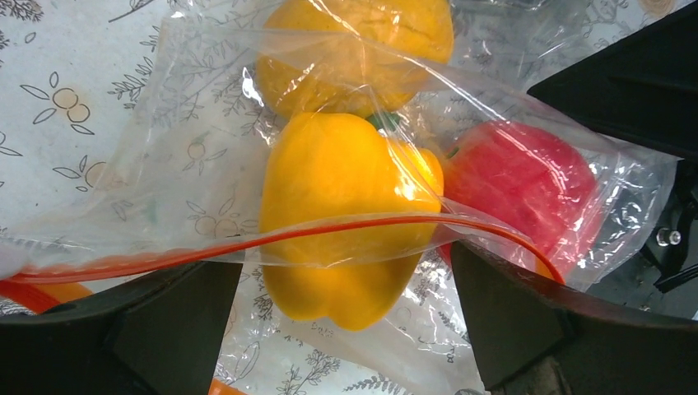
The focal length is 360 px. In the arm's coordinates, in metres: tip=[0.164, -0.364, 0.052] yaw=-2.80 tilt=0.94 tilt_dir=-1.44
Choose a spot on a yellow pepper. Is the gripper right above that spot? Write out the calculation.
Yellow pepper: pixel (342, 172)
Where the gripper would land: (345, 245)
Offset right in the picture ≈ -0.008 m
Offset up in the picture ≈ 0.028 m
Picture right, in the arm's axes = (cos(yaw), sin(yaw)) = (cos(-2.80), sin(-2.80)) = (-0.942, -0.335)
Picture up, in the arm's axes = (-sin(yaw), cos(yaw)) = (0.335, -0.942)
Move = offset right × picture right + offset up × picture up = -0.008 × (-0.942, -0.335) + 0.028 × (0.335, -0.942) = (0.017, -0.024) m
Goal = tip + move = (0.164, -0.364) + (0.017, -0.024) = (0.181, -0.388) m
Distance to move = √(0.017² + (-0.024)²) = 0.029 m
Lined up (within 0.02 m)? 0.029 ≥ 0.02, so no
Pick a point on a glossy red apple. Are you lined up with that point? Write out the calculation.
Glossy red apple: pixel (517, 173)
Where the gripper would land: (345, 245)
Offset right in the picture ≈ 0.065 m
Offset up in the picture ≈ 0.030 m
Picture right, in the arm's axes = (cos(yaw), sin(yaw)) = (cos(-2.80), sin(-2.80)) = (-0.942, -0.335)
Picture up, in the arm's axes = (-sin(yaw), cos(yaw)) = (0.335, -0.942)
Move = offset right × picture right + offset up × picture up = 0.065 × (-0.942, -0.335) + 0.030 × (0.335, -0.942) = (-0.051, -0.050) m
Goal = tip + move = (0.164, -0.364) + (-0.051, -0.050) = (0.113, -0.414) m
Distance to move = √((-0.051)² + (-0.050)²) = 0.071 m
Lined up (within 0.02 m)? 0.071 ≥ 0.02, so no
